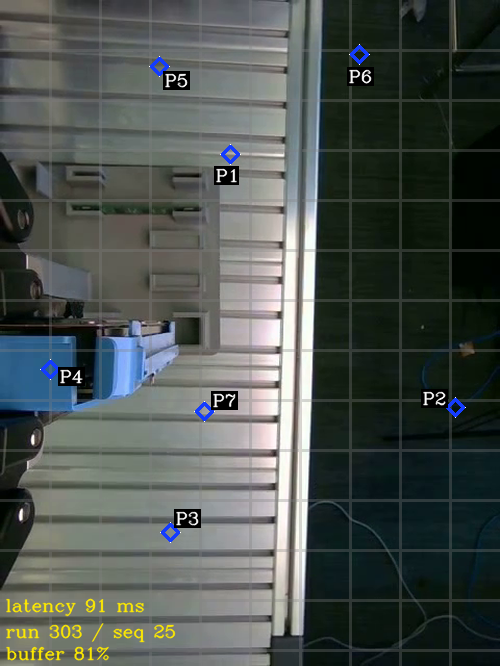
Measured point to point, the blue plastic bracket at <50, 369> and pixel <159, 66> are 464 millimetres apart.
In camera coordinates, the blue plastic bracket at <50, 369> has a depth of 107 millimetres.
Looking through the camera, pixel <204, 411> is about 471 millimetres away.
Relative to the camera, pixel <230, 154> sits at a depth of 460 millimetres.
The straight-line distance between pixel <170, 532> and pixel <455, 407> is 1155 millimetres.
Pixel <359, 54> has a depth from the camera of 1277 millimetres.
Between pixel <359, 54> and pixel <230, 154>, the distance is 1124 millimetres.
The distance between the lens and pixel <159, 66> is 453 millimetres.
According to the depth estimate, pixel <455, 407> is 1332 millimetres from the camera.
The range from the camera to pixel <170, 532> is 473 millimetres.
